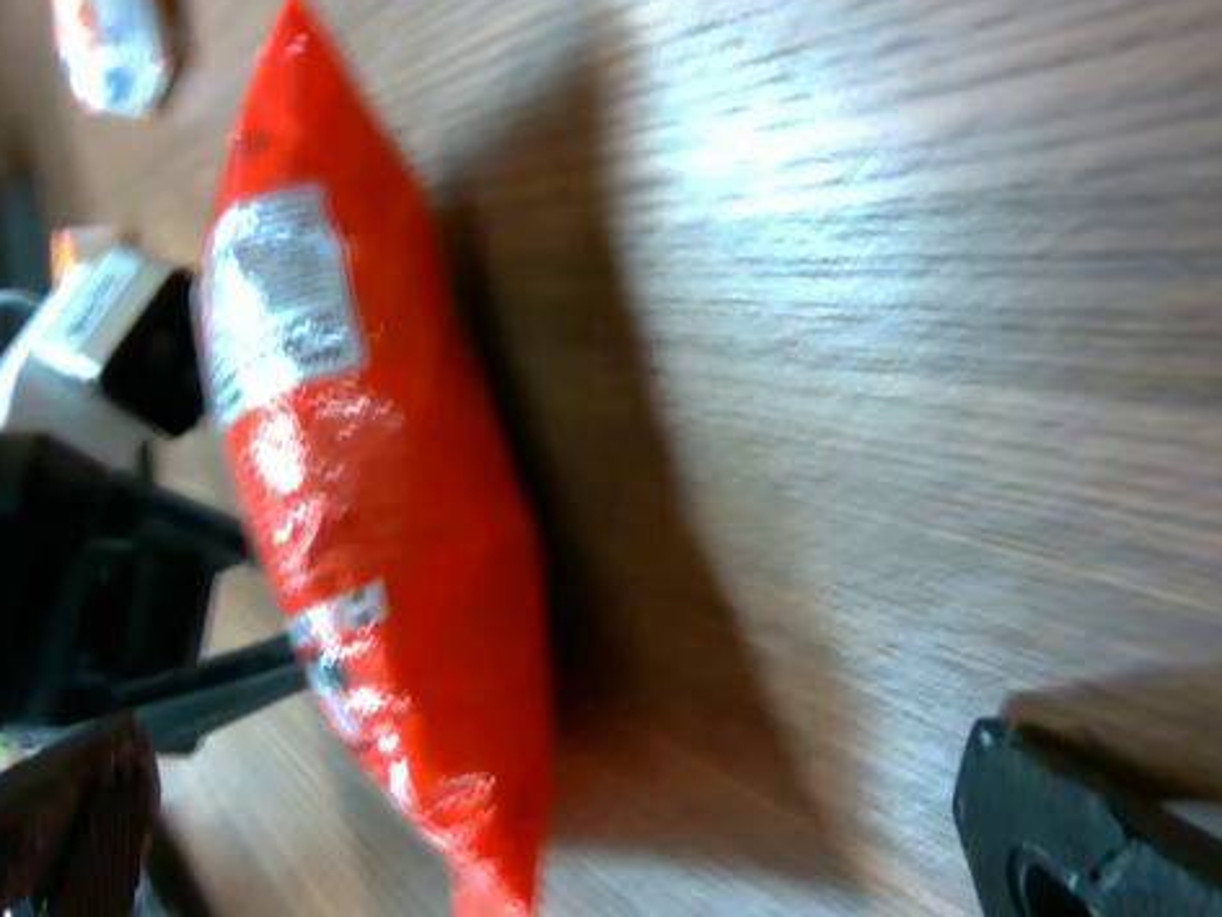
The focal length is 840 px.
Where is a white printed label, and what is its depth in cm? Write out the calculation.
Pixel: (283, 322)
Opposite edges: (245, 199), (291, 388)
Size in pixels = sqrt((291 - 245)^2 + (388 - 199)^2) = 195 px
True size ≈ 3.0 cm
Distance from the camera = focal length * true size / size in pixels = 840 * 3.0 / 195 = 12.9 cm
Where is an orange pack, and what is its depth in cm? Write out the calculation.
Pixel: (350, 407)
Opposite edges: (244, 507), (494, 423)
Size in pixels = sqrt((494 - 244)^2 + (507 - 423)^2) = 264 px
True size ≈ 4.2 cm
Distance from the camera = focal length * true size / size in pixels = 840 * 4.2 / 264 = 13.4 cm
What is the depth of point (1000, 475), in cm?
9.0
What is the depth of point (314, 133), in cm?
12.9
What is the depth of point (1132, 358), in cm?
7.8
